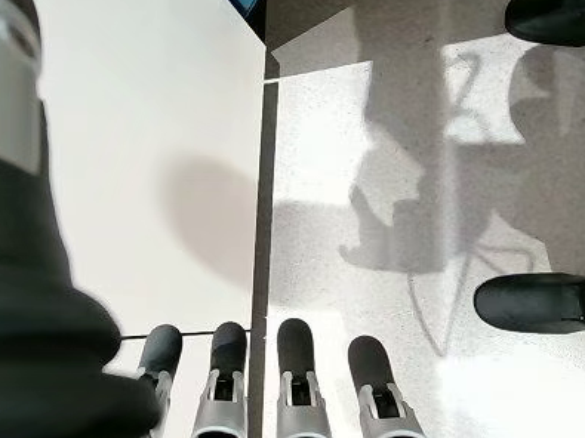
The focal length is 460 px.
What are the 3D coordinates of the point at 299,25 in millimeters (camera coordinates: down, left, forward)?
(-283, -8, 714)

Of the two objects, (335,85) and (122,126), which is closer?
(122,126)

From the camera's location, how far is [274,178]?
0.67 m

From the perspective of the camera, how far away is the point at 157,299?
1.335ft

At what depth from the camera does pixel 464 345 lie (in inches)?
21.29

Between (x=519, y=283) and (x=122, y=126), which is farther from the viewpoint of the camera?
(x=519, y=283)

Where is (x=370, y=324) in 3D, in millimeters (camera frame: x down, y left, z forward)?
(131, -95, 572)

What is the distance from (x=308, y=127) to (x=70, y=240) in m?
0.42

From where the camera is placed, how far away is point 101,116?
362 mm

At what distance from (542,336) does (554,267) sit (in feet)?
0.25

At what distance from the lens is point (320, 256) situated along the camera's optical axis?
61.5cm

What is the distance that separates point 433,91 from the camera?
626 millimetres

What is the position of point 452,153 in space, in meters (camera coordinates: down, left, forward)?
(-0.078, -0.193, 0.601)

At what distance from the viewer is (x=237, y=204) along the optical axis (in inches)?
21.85

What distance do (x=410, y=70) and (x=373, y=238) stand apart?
227 mm

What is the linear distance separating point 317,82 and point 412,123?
15.0cm

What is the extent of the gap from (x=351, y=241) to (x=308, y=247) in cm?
5.7

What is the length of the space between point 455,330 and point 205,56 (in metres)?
0.41

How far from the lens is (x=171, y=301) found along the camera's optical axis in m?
0.42

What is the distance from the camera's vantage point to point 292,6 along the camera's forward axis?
72.5 cm

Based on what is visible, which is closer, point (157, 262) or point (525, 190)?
point (157, 262)
